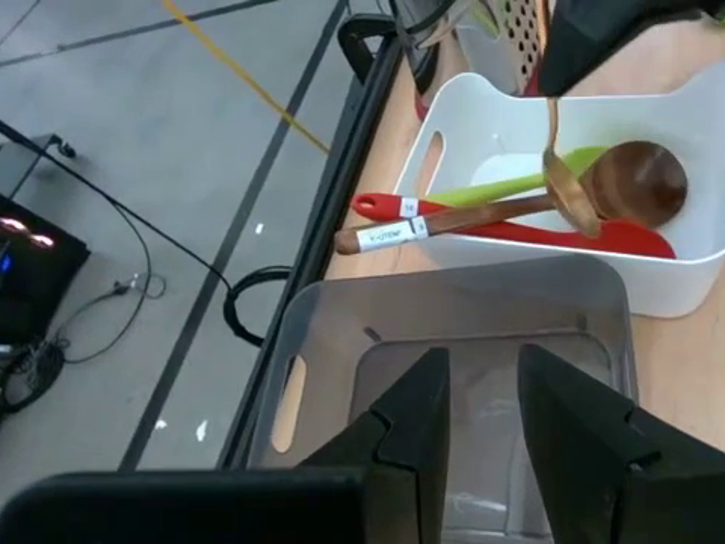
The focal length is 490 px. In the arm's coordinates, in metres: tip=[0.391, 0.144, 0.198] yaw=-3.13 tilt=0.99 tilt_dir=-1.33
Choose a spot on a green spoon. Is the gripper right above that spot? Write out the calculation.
Green spoon: at (527, 182)
Going straight down, the gripper lands at: (575, 506)
Error right in the image: about 0.006 m, after correcting for the viewing angle (in raw pixels, the point is left of the landing spot)
Error up in the image: about 0.185 m
Image right, in the arm's axes = (cos(yaw), sin(yaw)) = (cos(-3.13), sin(-3.13)) = (-1.000, -0.012)
Image up, in the arm's axes = (-sin(yaw), cos(yaw)) = (0.012, -1.000)
Move = error right * image right + error up * image up = 0.006 * (-1.000, -0.012) + 0.185 * (0.012, -1.000) = (-0.004, -0.185) m
Goal = tip + move = (0.391, 0.144) + (-0.004, -0.185) = (0.387, -0.041) m
Length of the move = sqrt((-0.004)^2 + (-0.185)^2) = 0.185 m
Lined up (within 0.02 m)? 0.185 >= 0.02, so no
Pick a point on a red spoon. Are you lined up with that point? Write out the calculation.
Red spoon: at (550, 231)
Going straight down, the gripper lands at: (575, 506)
Error right in the image: about 0.015 m, after correcting for the viewing angle (in raw pixels, the point is left of the landing spot)
Error up in the image: about 0.138 m
Image right, in the arm's axes = (cos(yaw), sin(yaw)) = (cos(-3.13), sin(-3.13)) = (-1.000, -0.012)
Image up, in the arm's axes = (-sin(yaw), cos(yaw)) = (0.012, -1.000)
Move = error right * image right + error up * image up = 0.015 * (-1.000, -0.012) + 0.138 * (0.012, -1.000) = (-0.013, -0.138) m
Goal = tip + move = (0.391, 0.144) + (-0.013, -0.138) = (0.378, 0.006) m
Length of the move = sqrt((-0.013)^2 + (-0.138)^2) = 0.139 m
Lined up (within 0.02 m)? 0.139 >= 0.02, so no
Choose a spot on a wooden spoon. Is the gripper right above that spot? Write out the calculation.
Wooden spoon: at (633, 182)
Going straight down, the gripper lands at: (575, 506)
Error right in the image: about 0.071 m
Error up in the image: about 0.182 m
Image right, in the arm's axes = (cos(yaw), sin(yaw)) = (cos(-3.13), sin(-3.13)) = (-1.000, -0.012)
Image up, in the arm's axes = (-sin(yaw), cos(yaw)) = (0.012, -1.000)
Move = error right * image right + error up * image up = 0.071 * (-1.000, -0.012) + 0.182 * (0.012, -1.000) = (-0.069, -0.183) m
Goal = tip + move = (0.391, 0.144) + (-0.069, -0.183) = (0.322, -0.039) m
Length of the move = sqrt((-0.069)^2 + (-0.183)^2) = 0.196 m
Lined up (within 0.02 m)? 0.196 >= 0.02, so no
